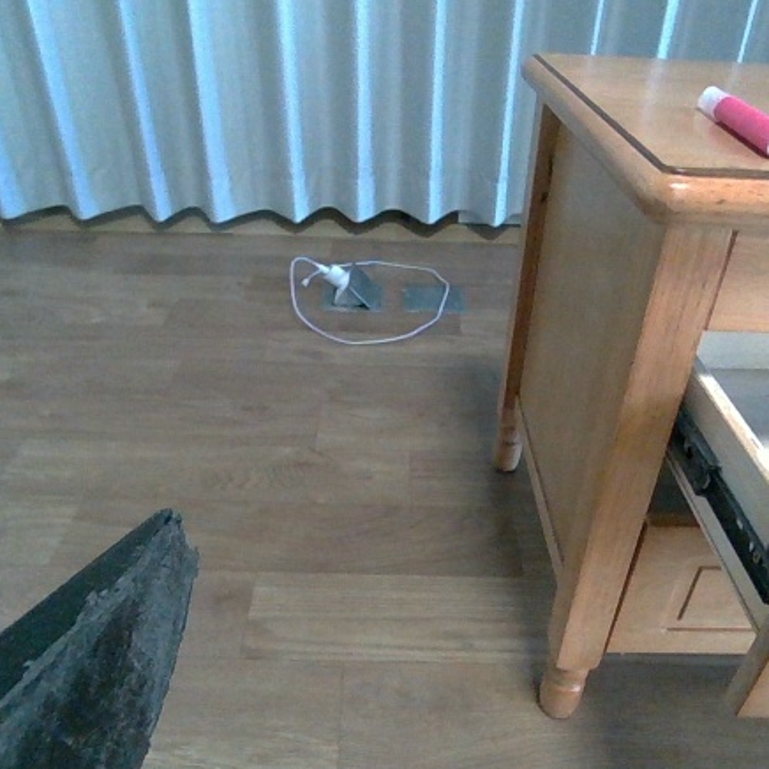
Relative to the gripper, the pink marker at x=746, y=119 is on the right.
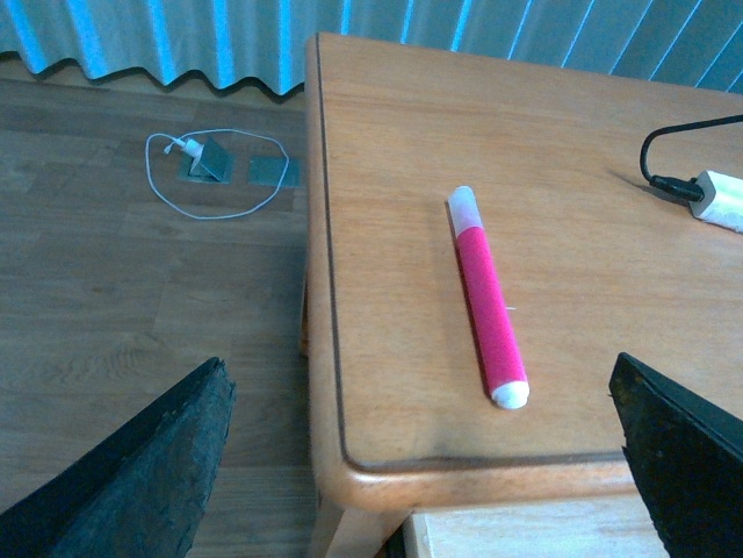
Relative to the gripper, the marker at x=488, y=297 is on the right.
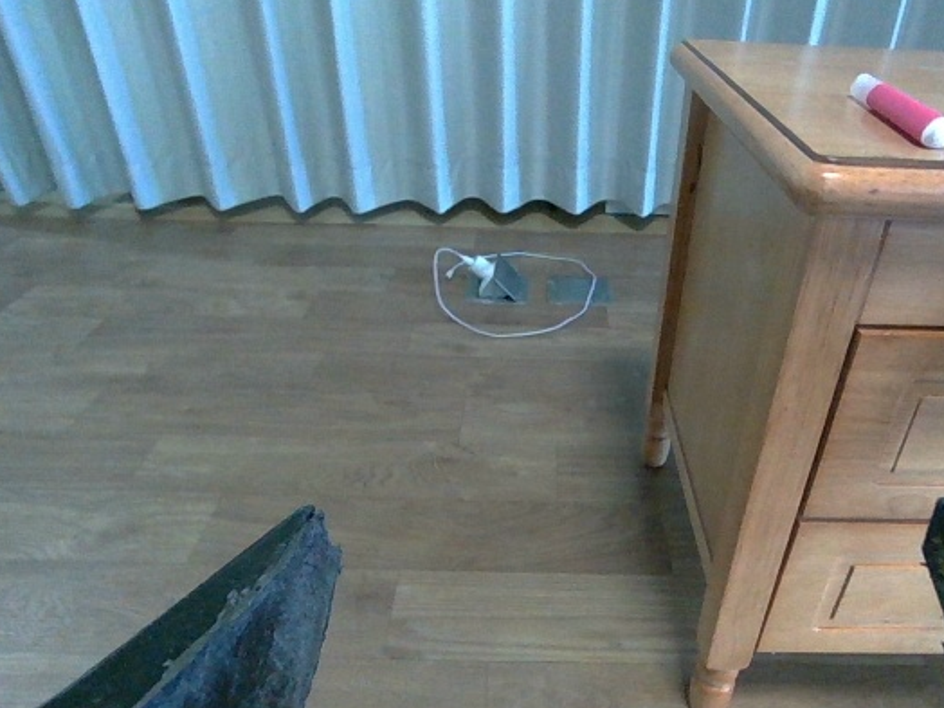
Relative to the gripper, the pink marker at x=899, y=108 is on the right.
